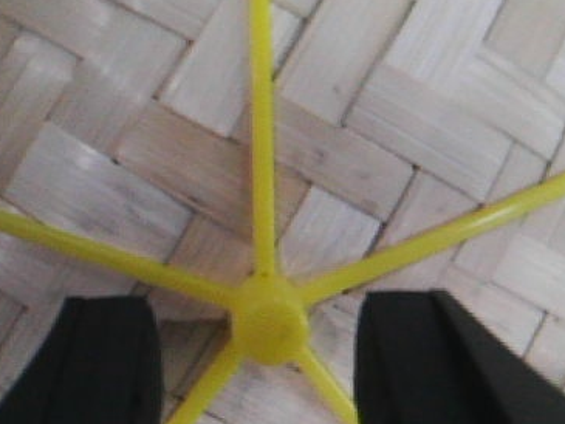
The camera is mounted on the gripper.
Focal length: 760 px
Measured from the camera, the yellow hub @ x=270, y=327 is 5.7 inches away.
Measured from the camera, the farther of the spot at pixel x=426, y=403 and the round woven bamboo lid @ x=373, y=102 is the round woven bamboo lid @ x=373, y=102.
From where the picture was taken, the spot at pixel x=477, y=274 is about 6.3 inches away.
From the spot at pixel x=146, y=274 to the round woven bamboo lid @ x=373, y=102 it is 2.2 inches.
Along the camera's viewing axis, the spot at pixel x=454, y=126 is 6.2 inches out.
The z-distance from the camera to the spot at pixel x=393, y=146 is 6.1 inches.
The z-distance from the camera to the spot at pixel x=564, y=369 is 6.7 inches.
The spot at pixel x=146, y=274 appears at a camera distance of 5.9 inches.
